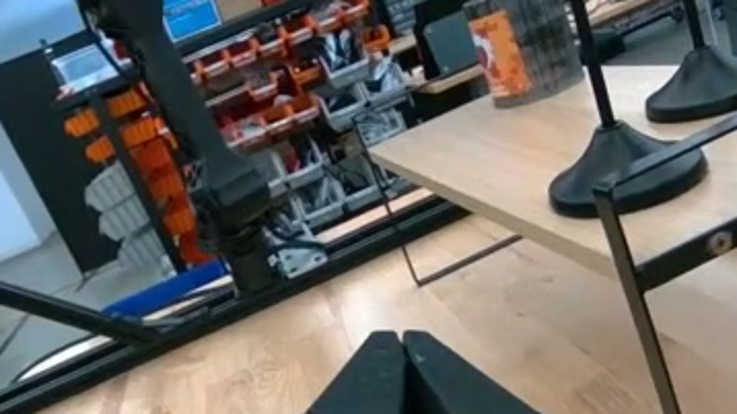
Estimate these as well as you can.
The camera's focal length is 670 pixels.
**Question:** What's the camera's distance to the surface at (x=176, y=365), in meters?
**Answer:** 0.703m

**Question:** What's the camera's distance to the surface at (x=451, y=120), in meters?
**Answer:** 0.597m

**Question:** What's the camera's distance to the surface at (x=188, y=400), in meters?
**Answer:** 0.614m

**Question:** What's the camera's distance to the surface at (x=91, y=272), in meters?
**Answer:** 4.362m

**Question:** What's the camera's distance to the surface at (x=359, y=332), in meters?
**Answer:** 0.618m

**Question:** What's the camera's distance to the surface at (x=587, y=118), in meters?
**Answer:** 0.448m

